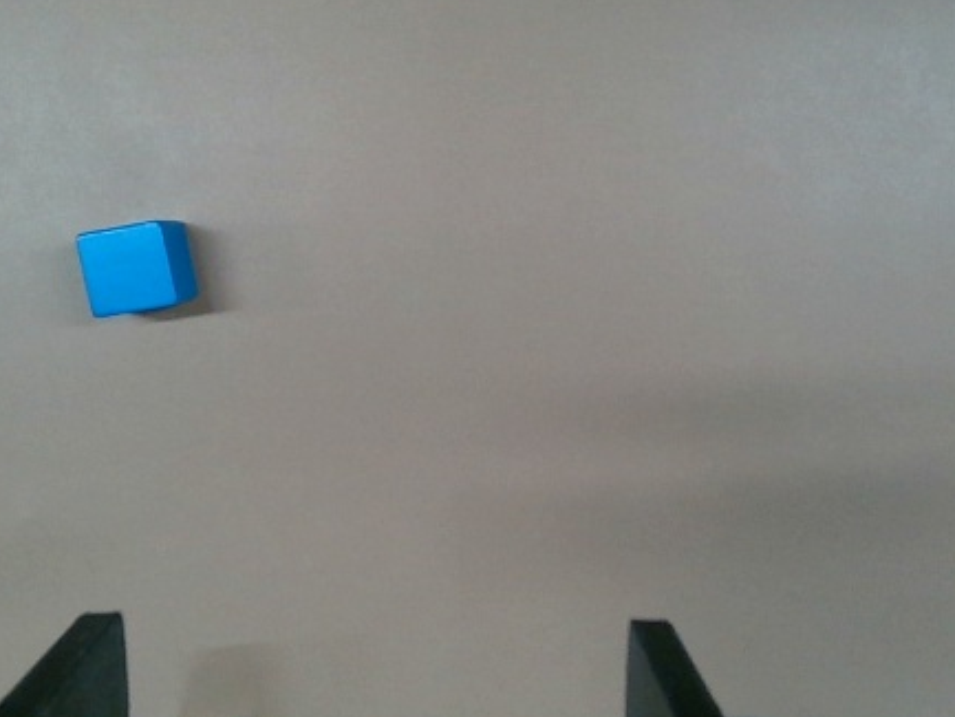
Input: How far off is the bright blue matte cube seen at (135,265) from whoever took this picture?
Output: 0.48 m
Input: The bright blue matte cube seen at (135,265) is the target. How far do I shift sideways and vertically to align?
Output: 0.16 m to the left, 0.06 m up
